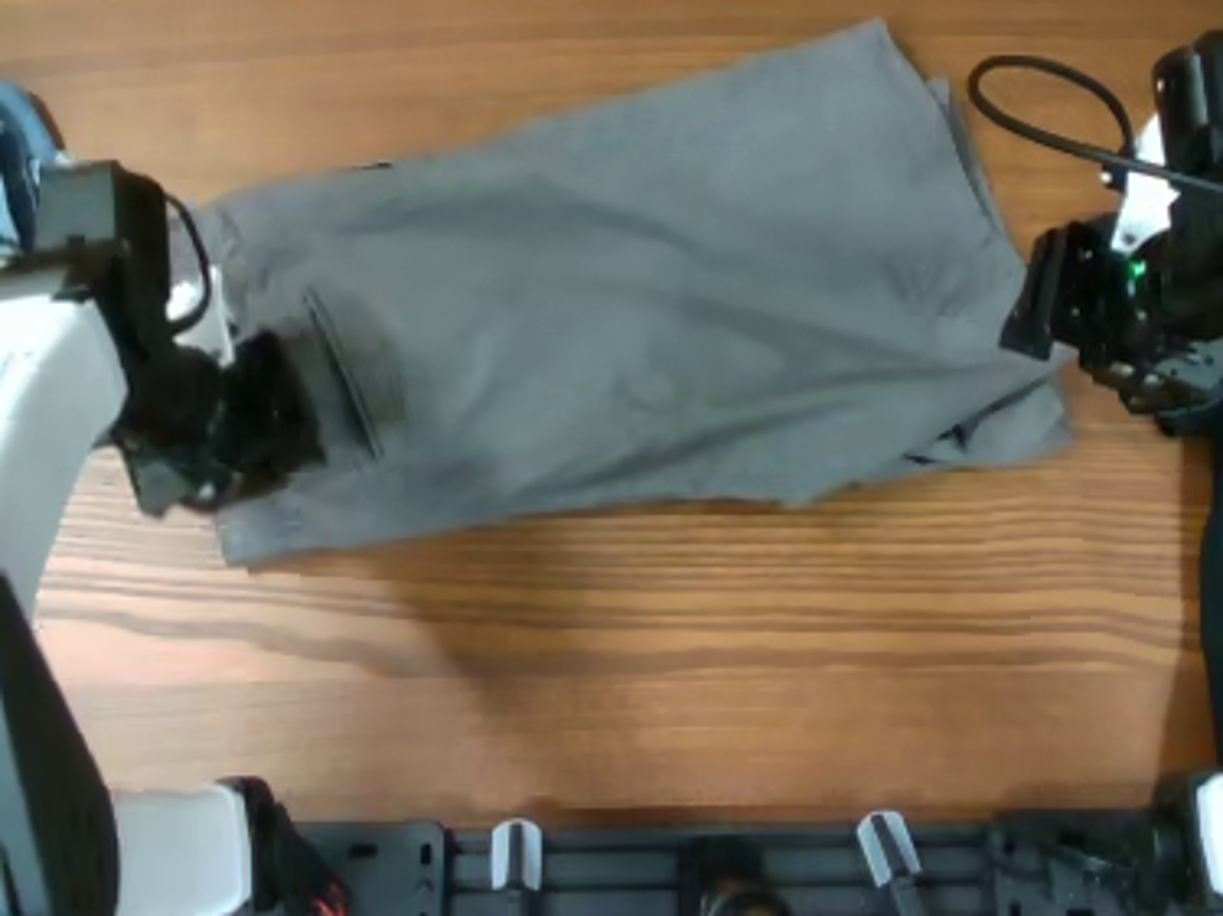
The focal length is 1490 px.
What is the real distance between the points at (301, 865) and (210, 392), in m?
0.238
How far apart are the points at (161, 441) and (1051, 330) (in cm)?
44.3
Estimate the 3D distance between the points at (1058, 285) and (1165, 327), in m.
0.060
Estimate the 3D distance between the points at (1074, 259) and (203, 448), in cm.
44.8
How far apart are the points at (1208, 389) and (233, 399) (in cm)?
49.4
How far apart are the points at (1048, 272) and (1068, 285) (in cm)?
2.4
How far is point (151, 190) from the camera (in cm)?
73.7
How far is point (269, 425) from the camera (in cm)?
77.3
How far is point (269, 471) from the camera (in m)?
0.787
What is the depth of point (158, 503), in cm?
77.6
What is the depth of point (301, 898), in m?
0.723
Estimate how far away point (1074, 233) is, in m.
0.755
